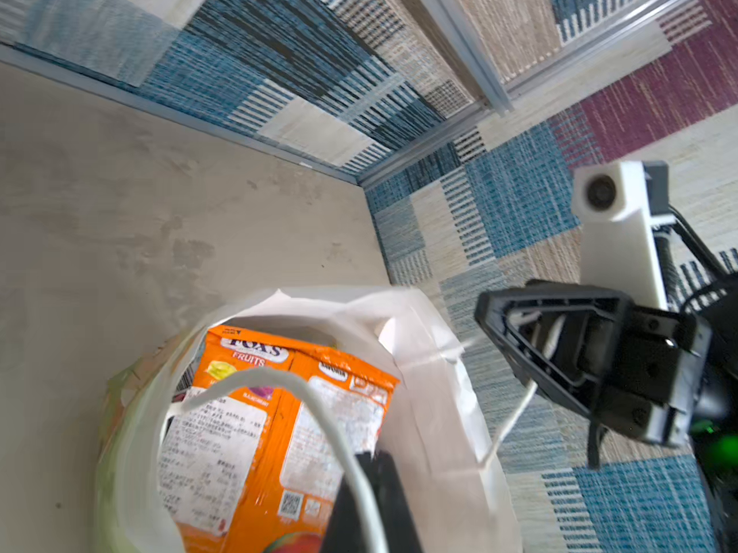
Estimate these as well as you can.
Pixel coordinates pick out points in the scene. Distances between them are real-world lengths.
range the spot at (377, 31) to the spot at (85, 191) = 443 millimetres
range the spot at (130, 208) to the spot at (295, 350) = 333 millimetres
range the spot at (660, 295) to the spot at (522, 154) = 651 millimetres
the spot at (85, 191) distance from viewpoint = 422 millimetres
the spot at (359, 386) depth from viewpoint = 272 millimetres
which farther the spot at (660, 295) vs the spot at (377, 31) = The spot at (377, 31)
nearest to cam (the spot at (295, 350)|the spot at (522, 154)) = The spot at (295, 350)
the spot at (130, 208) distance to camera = 458 millimetres
